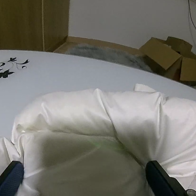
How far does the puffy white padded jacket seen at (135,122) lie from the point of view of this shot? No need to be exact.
5in
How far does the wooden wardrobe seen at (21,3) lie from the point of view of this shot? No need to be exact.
23in
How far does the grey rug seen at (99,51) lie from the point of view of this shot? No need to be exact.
52in
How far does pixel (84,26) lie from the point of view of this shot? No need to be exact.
54in
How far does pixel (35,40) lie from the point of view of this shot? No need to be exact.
34in
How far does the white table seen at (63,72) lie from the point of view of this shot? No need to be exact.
10in
